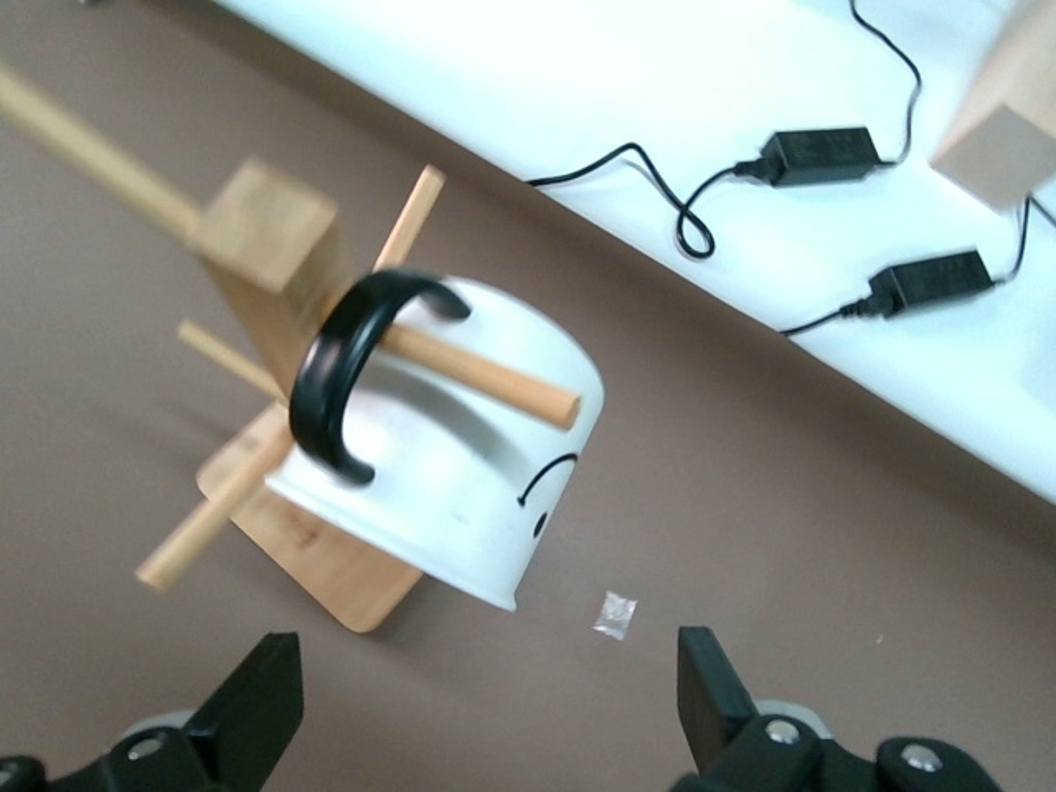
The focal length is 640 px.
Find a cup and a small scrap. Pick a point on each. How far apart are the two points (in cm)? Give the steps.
Cup: pixel (454, 471), depth ≈ 18.7 cm
Small scrap: pixel (616, 614), depth ≈ 46.5 cm
Gap across the image ≈ 15.8 cm
Depth gap = 46.5 - 18.7 = 27.8 cm
Total distance = √(gap across the image² + depth gap²) = √(15.8² + 27.8²) = 32.0 cm
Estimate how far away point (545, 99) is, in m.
0.603
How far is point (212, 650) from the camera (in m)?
0.412
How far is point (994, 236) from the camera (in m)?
0.653
